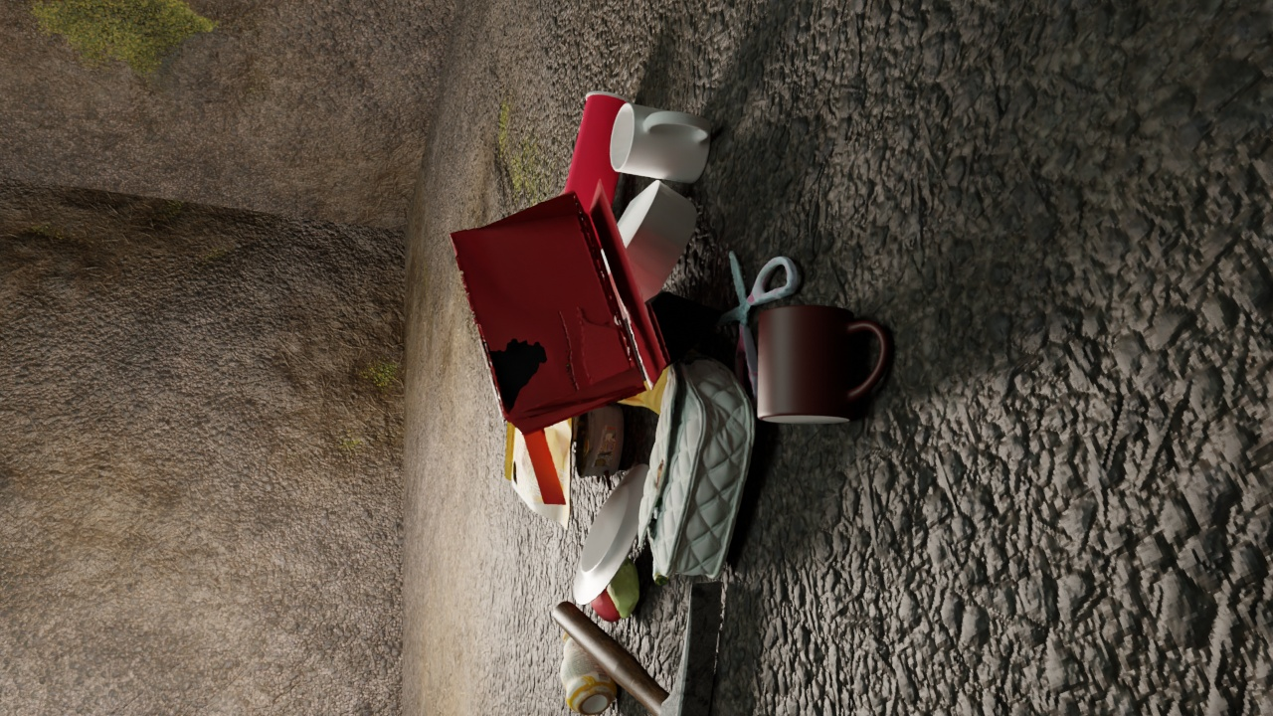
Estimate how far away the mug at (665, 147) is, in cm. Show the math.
Edge pixels: (610, 135), (709, 152)
Actual span ≈ 10.9 cm
Apparent span = √((709 − 610)² + (152 − 135)²) = 100 px
Focal length ≈ 910 px
Distance = focal length × actual span ÷ apparent span = 910 × 10.9 ÷ 100 = 99.2 cm
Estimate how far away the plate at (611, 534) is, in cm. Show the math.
Edge pixels: (644, 464), (580, 604)
Actual span ≈ 18.2 cm
Apparent span = √((644 − 580)² + (604 − 464)²) = 154 px
Distance = focal length × actual span ÷ apparent span = 910 × 18.2 ÷ 154 = 107.5 cm
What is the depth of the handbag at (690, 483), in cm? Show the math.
Edge pixels: (713, 359), (664, 580)
Actual span ≈ 21.8 cm
Apparent span = √((713 − 664)² + (580 − 359)²) = 226 px
Distance = focal length × actual span ÷ apparent span = 910 × 21.8 ÷ 226 = 87.8 cm
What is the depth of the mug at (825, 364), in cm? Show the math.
Edge pixels: (756, 359), (891, 359)
Actual span ≈ 10.3 cm
Apparent span = 891 − 756 = 135 px
Distance = focal length × actual span ÷ apparent span = 910 × 10.3 ÷ 135 = 69.4 cm
